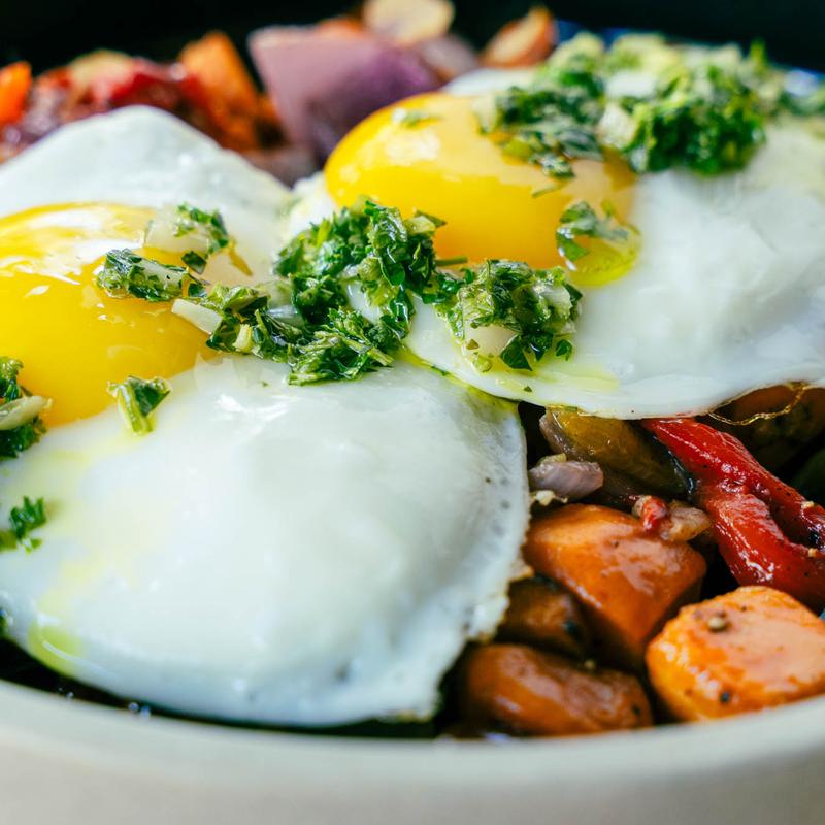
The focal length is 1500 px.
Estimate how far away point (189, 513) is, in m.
0.173
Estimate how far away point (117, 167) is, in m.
0.233
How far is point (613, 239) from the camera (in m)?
0.210
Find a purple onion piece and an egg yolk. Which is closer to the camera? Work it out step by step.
Purple onion piece: at (566, 477), depth ≈ 18.9 cm
Egg yolk: at (467, 182), depth ≈ 21.5 cm
Comparison: 18.9 < 21.5
Closer: purple onion piece
